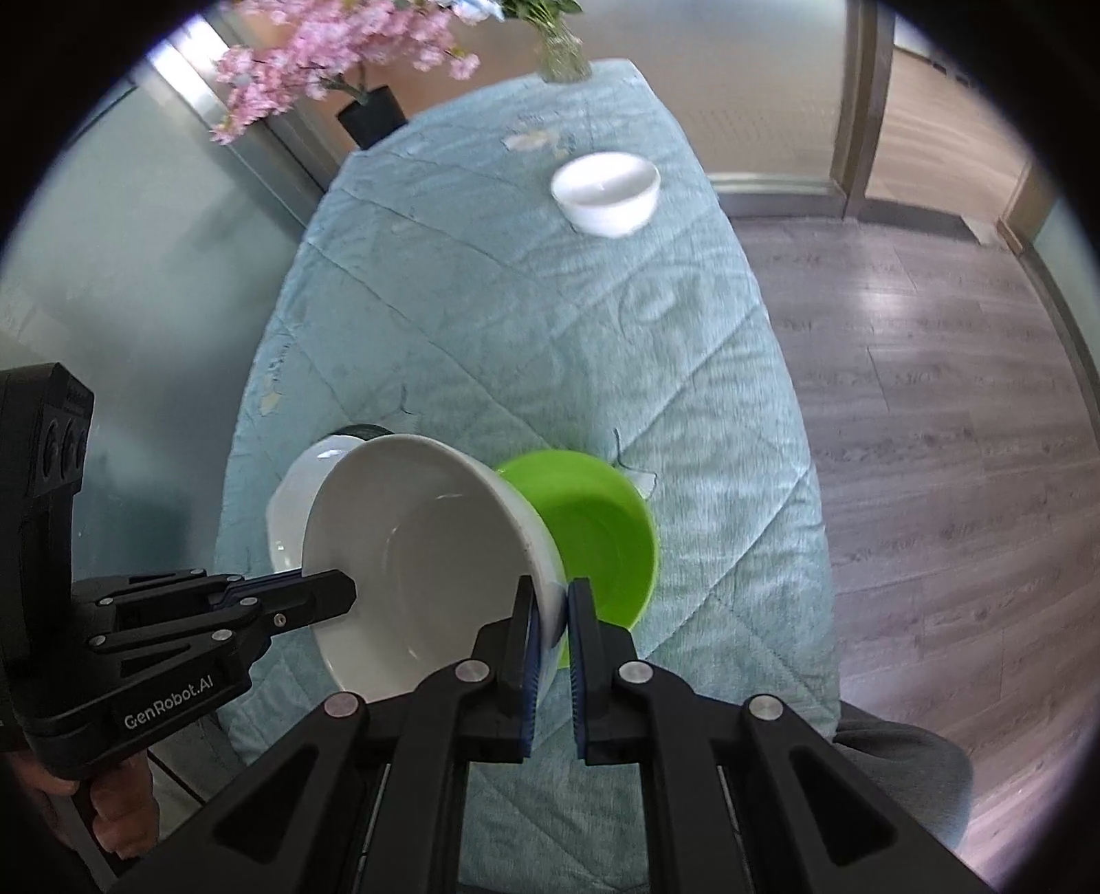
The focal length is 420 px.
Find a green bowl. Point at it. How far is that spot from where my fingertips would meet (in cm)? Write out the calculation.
Where the fingertips would meet: at (556, 591), depth ≈ 12.9 cm
Green bowl: at (601, 526), depth ≈ 25.4 cm
Forward = object depth − fingertip depth = 25.4 − 12.9 = 12.5 cm
Right of the fingertips ≈ 2.8 cm
Down from the fingertips ≈ -0.6 cm
Straight-line distance = √(forward² + right² + down²) = √(12.5² + 2.8² + (-0.6)²) = 12.8 cm
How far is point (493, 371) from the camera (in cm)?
32.5
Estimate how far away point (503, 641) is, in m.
0.086
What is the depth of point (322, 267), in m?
0.461
